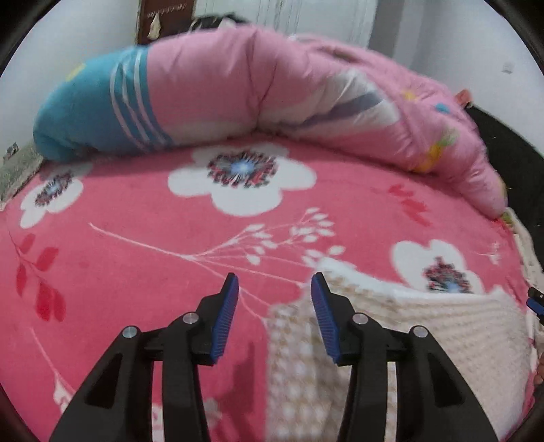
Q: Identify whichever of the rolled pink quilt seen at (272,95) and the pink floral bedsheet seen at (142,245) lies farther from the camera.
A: the rolled pink quilt
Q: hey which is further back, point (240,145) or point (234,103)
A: point (240,145)
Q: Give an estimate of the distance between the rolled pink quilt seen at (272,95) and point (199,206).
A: 0.25 m
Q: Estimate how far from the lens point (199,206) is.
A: 0.28 m
